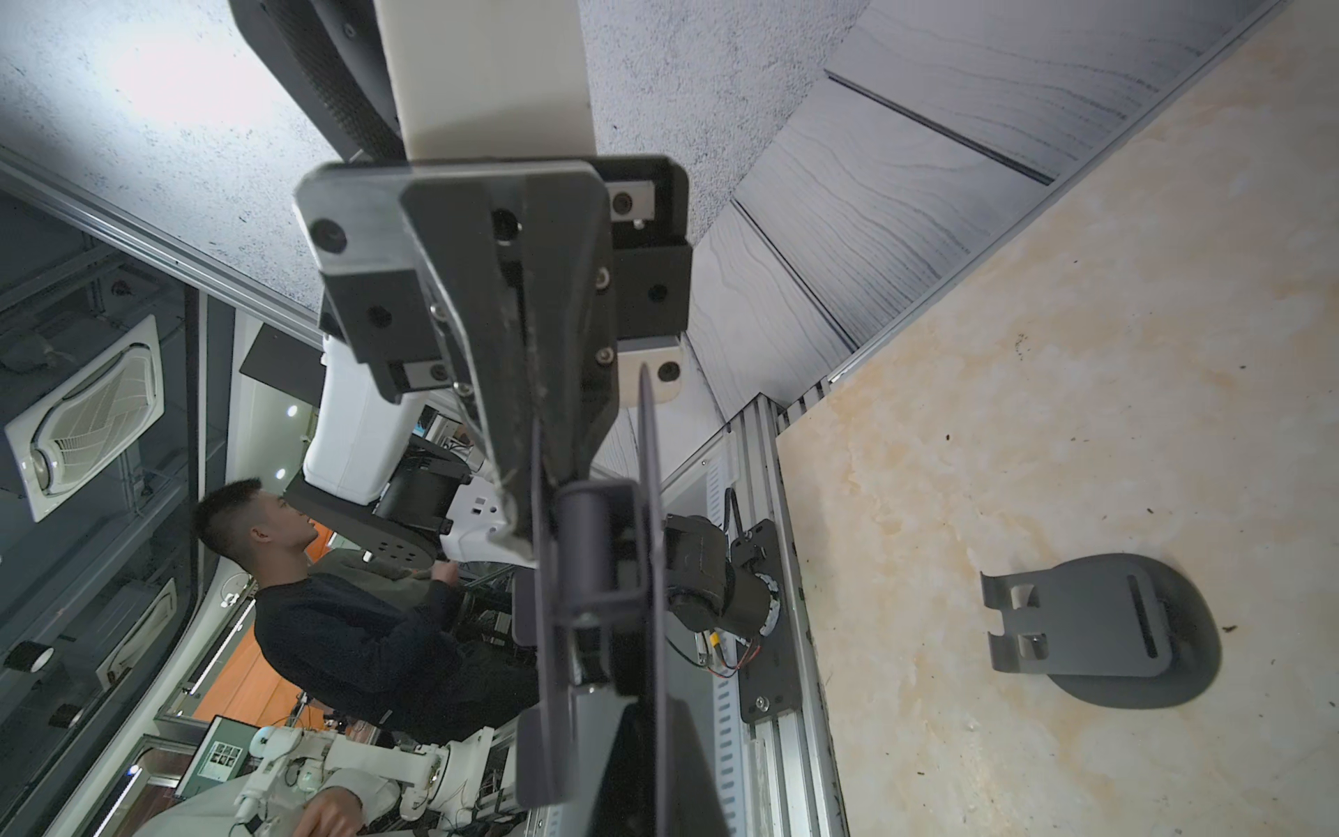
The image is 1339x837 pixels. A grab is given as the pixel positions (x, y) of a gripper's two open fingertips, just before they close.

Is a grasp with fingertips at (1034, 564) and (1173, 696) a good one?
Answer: Yes

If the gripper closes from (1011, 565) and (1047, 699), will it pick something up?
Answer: Yes

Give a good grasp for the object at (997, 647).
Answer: [[1056, 548], [1093, 703]]

